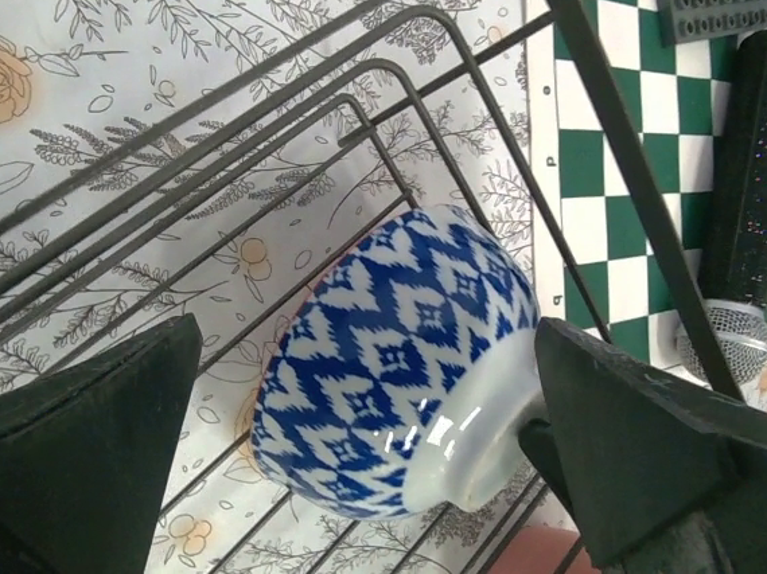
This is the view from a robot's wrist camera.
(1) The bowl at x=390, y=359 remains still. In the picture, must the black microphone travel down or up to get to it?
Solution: Down
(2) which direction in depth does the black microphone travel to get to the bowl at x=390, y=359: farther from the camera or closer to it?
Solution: Closer
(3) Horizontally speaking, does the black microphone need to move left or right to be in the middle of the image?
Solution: Left
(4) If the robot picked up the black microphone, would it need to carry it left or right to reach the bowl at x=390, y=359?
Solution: Left
